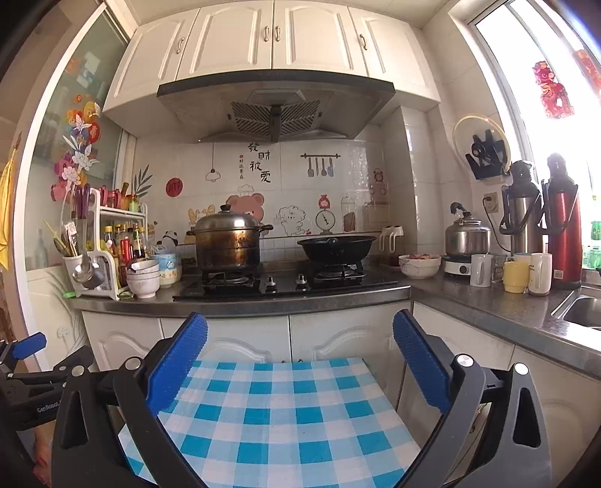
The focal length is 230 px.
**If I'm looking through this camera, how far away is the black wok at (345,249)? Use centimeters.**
~81.7 cm

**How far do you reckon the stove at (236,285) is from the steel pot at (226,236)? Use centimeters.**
~17.8 cm

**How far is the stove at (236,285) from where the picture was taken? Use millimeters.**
~793 mm

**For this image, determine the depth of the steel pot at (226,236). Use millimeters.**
~769 mm

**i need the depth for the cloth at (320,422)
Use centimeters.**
~38.3 cm

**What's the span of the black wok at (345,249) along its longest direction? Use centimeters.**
~25.0 cm

